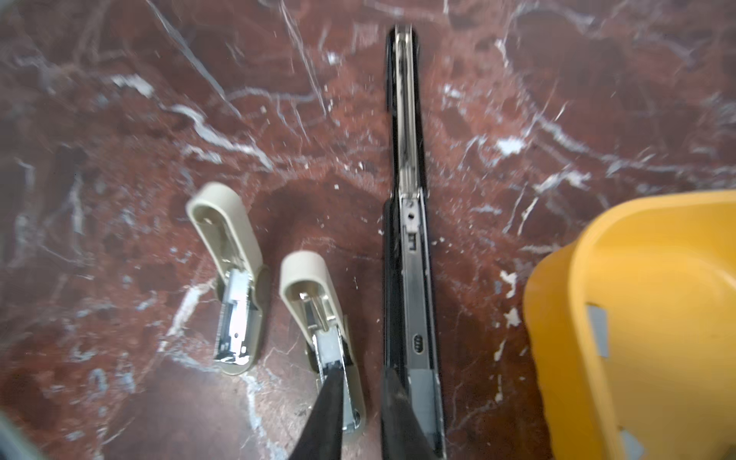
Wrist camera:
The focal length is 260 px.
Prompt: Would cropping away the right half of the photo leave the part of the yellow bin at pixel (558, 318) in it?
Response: No.

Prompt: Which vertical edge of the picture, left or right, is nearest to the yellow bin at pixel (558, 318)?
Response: Right.

